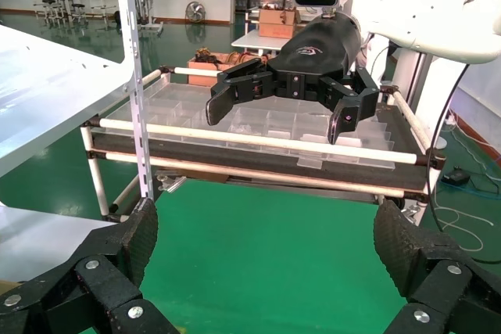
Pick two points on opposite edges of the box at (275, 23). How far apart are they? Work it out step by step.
True span ≈ 45.5 cm
Edge pixels: (259, 23), (296, 24)
Span in the image = √((296 - 259)² + (24 - 23)²) = 37 px
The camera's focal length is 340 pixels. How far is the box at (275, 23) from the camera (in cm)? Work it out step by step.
Depth = focal length × true span / span in the image = 340 × 45.5 / 37 = 418.1 cm
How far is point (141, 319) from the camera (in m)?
0.085
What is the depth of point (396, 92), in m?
1.442
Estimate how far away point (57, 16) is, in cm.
504.9
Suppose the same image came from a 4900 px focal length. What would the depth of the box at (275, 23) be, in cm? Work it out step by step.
Depth = focal length × true span / span in the image = 4900 × 45.5 / 37 = 6025.7 cm
